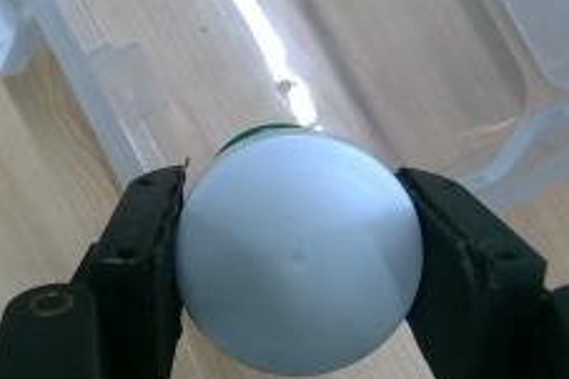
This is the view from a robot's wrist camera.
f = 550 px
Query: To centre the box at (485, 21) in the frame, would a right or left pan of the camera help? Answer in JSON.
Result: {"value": "right"}
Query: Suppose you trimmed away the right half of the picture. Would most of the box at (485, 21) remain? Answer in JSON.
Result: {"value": "no"}
